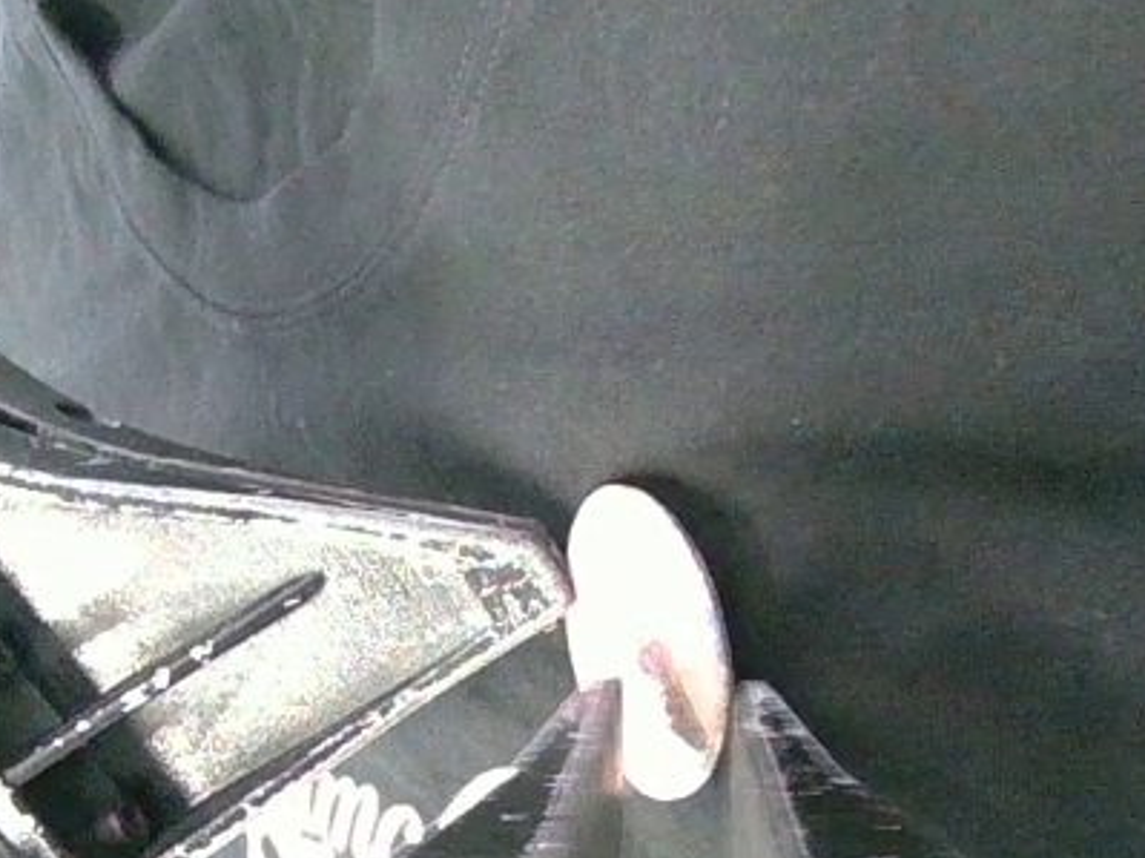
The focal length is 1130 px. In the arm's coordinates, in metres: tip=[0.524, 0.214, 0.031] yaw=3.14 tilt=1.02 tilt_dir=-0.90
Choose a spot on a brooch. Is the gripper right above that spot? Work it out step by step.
Brooch: at (635, 627)
Spot straight below the gripper: (675, 700)
Error right in the picture ≈ -0.005 m
Error up in the picture ≈ 0.010 m
Picture right, in the arm's axes = (cos(yaw), sin(yaw)) = (cos(3.14), sin(3.14)) = (-1.000, 0.002)
Picture up, in the arm's axes = (-sin(yaw), cos(yaw)) = (-0.002, -1.000)
Move = error right × picture right + error up × picture up = -0.005 × (-1.000, 0.002) + 0.010 × (-0.002, -1.000) = (0.005, -0.010) m
Target = tip + move = (0.524, 0.214) + (0.005, -0.010) = (0.529, 0.204) m
Distance to move = √(0.005² + (-0.010)²) = 0.011 m
Lined up (within 0.02 m)? 0.011 < 0.02, so yes
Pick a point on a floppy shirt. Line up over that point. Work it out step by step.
Floppy shirt: at (1129, 308)
Spot straight below the gripper: (675, 700)
Error right in the picture ≈ 0.063 m
Error up in the picture ≈ 0.047 m
Picture right, in the arm's axes = (cos(yaw), sin(yaw)) = (cos(3.14), sin(3.14)) = (-1.000, 0.002)
Picture up, in the arm's axes = (-sin(yaw), cos(yaw)) = (-0.002, -1.000)
Move = error right × picture right + error up × picture up = 0.063 × (-1.000, 0.002) + 0.047 × (-0.002, -1.000) = (-0.063, -0.047) m
Target = tip + move = (0.524, 0.214) + (-0.063, -0.047) = (0.461, 0.167) m
Distance to move = √((-0.063)² + (-0.047)²) = 0.079 m
Lined up already (within 0.02 m)? 0.079 ≥ 0.02, so no
